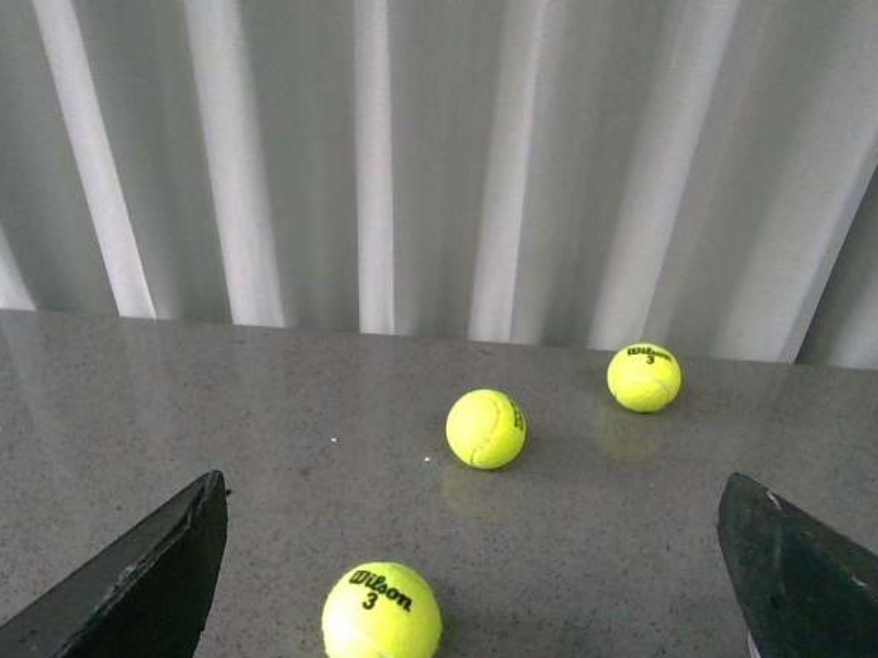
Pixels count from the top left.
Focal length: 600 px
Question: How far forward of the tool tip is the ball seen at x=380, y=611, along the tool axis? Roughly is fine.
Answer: Roughly 14 centimeters.

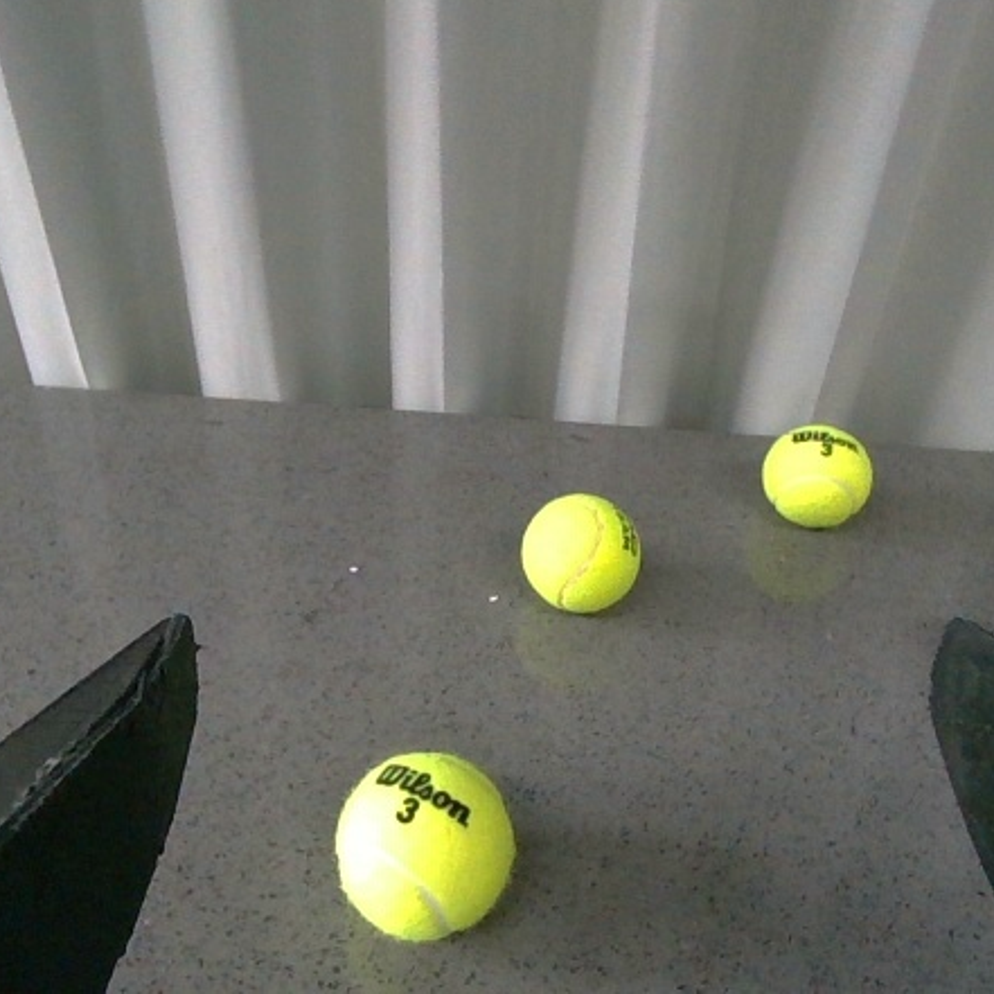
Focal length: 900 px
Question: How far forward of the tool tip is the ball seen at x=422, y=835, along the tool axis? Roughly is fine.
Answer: Roughly 14 centimeters.

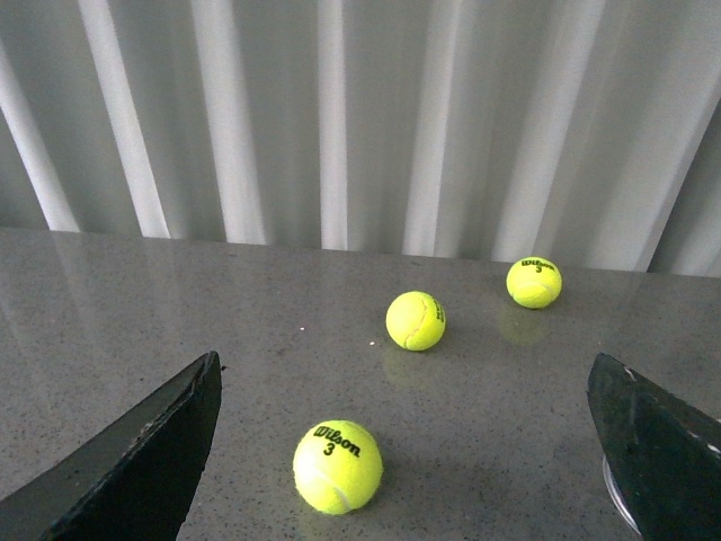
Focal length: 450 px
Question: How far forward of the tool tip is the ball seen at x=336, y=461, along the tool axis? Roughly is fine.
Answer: Roughly 14 centimeters.

